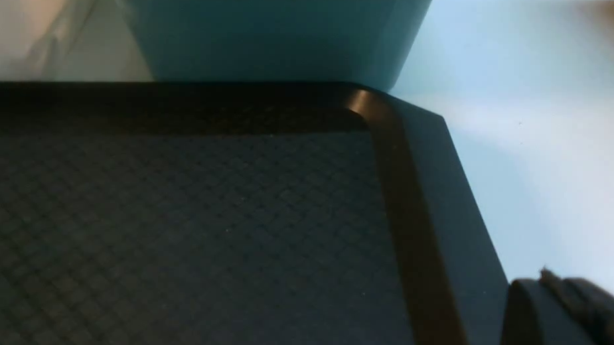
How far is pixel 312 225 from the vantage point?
0.309 metres

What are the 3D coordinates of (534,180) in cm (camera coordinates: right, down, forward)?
(13.0, 0.5, 34.1)

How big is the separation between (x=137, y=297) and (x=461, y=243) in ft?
0.480

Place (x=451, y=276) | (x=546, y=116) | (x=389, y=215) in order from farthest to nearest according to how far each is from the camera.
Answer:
(x=546, y=116), (x=389, y=215), (x=451, y=276)

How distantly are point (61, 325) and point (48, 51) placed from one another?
0.195 m

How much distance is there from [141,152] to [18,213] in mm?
73

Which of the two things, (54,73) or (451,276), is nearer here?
(451,276)

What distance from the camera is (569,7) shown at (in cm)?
51.2

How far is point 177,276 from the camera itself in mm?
284

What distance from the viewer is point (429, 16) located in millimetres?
501

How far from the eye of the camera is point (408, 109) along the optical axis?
34.6 cm

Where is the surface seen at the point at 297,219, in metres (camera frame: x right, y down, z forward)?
(-0.005, 0.025, 0.313)

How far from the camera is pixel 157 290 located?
0.915 ft

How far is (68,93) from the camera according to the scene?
0.392 metres

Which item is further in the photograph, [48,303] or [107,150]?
[107,150]

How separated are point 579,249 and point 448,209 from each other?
0.263ft

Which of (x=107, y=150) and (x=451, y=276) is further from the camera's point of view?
(x=107, y=150)

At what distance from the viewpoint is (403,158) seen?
32.2 cm

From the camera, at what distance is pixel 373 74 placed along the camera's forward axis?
0.399 meters

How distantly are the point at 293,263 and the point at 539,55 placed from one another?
278 millimetres

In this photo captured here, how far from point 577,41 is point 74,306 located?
0.404 metres

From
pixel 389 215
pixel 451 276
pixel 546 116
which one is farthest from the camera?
pixel 546 116

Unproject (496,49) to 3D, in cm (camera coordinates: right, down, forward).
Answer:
(14.5, -9.5, 45.7)
